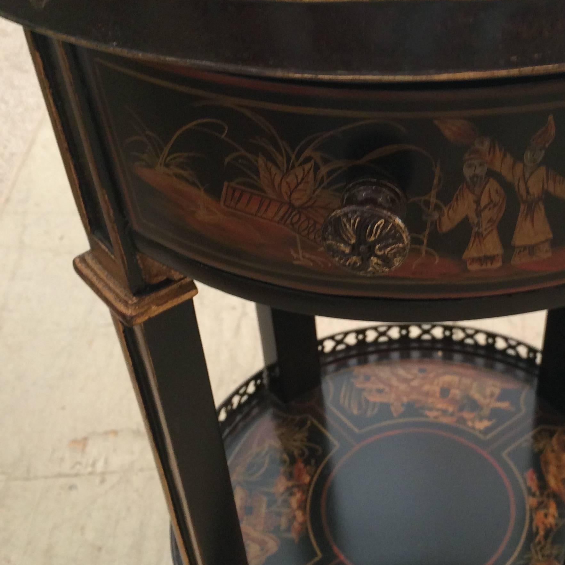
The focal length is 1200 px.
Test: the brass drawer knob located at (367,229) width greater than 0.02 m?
Yep

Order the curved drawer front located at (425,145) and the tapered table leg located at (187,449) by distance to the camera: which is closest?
The curved drawer front

